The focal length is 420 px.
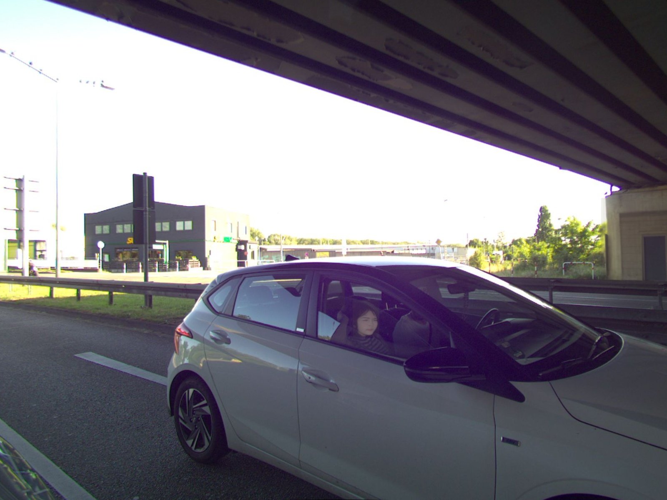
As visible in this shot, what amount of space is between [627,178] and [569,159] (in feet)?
15.6

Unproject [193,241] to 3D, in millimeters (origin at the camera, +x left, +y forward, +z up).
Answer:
(16217, 48249, 923)

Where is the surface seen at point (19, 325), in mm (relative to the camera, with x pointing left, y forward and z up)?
(7199, 9598, -1679)

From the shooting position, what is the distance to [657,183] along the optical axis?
20.5 metres

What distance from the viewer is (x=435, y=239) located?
1199 inches

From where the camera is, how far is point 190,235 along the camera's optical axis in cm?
4866

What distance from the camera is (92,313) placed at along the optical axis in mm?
10059

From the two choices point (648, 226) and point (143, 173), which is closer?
point (143, 173)

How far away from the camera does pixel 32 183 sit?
849 inches

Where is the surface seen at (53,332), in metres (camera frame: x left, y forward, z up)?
(5.69, 8.52, -1.64)

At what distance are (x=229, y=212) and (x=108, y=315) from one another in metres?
44.2

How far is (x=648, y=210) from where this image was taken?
20.3 meters

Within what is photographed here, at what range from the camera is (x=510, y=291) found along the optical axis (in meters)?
2.58

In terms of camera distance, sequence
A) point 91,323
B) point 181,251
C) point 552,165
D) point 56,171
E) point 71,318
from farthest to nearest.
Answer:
1. point 181,251
2. point 56,171
3. point 552,165
4. point 71,318
5. point 91,323

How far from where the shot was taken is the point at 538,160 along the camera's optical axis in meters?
15.7

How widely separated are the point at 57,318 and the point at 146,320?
385 cm

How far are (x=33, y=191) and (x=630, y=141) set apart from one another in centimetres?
2752

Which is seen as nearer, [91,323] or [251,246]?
[91,323]

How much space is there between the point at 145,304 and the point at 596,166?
19.5 meters

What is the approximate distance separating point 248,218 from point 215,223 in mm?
7797

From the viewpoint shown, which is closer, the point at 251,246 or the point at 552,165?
the point at 552,165

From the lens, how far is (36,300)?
13.7 m

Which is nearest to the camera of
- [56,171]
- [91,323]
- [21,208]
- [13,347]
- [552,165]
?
[13,347]
